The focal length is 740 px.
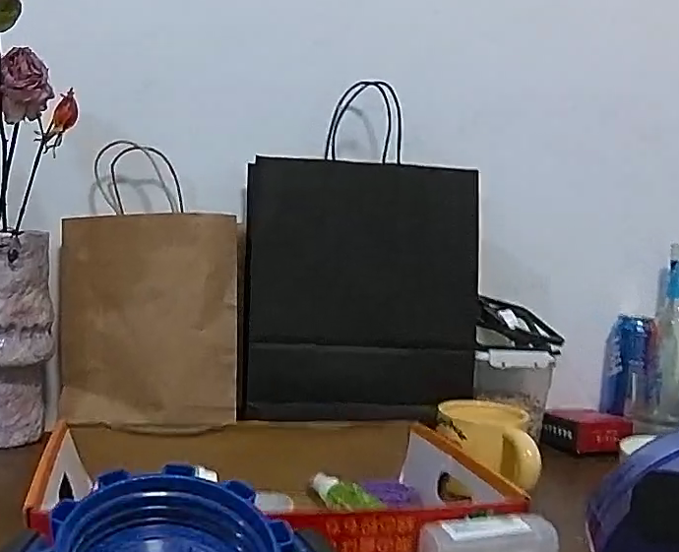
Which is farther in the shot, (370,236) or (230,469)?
(370,236)

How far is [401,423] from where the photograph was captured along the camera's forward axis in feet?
2.22

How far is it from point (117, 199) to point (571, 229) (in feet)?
1.91

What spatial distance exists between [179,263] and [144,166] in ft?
0.45

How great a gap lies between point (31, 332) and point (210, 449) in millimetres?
257

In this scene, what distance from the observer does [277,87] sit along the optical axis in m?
0.88

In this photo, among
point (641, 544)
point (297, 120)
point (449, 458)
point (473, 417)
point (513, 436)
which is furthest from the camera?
point (297, 120)

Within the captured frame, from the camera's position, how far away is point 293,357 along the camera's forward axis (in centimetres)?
77.4

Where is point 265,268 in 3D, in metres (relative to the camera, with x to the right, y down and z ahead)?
(-0.078, -0.008, 0.771)

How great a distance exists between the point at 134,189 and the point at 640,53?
0.72 m

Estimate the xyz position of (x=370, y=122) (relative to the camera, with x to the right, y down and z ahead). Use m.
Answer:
(0.042, -0.189, 0.896)

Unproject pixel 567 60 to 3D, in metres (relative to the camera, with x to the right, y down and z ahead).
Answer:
(0.319, -0.294, 0.942)

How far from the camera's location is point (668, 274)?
0.95m

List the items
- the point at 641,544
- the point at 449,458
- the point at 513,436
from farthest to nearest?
the point at 513,436 → the point at 449,458 → the point at 641,544

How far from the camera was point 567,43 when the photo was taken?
942 mm

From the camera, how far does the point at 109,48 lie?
0.84 metres

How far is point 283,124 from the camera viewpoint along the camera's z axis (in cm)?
87.8

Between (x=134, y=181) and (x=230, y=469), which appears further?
(x=134, y=181)

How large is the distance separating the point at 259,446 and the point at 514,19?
25.67 inches

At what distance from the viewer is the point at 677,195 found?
38.59 inches

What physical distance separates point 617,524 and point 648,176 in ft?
2.92

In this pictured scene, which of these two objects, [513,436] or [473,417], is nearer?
[513,436]

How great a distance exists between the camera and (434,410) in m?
0.80
